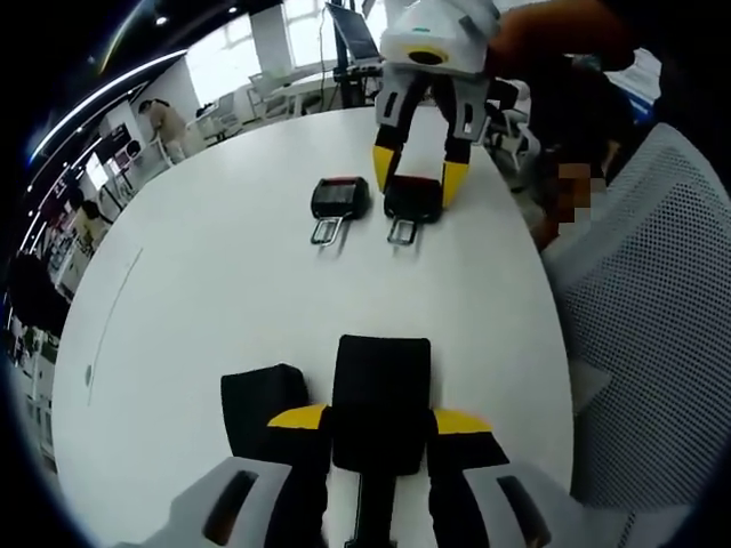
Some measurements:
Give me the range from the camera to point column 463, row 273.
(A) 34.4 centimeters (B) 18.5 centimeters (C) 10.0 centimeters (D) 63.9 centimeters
B
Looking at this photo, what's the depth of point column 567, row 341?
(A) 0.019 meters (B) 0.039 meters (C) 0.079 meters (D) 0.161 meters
D
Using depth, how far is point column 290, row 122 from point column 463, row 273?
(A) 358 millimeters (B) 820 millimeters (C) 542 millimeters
C
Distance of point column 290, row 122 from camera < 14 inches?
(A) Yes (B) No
B
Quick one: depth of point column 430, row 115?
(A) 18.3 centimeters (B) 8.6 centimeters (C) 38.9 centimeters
C
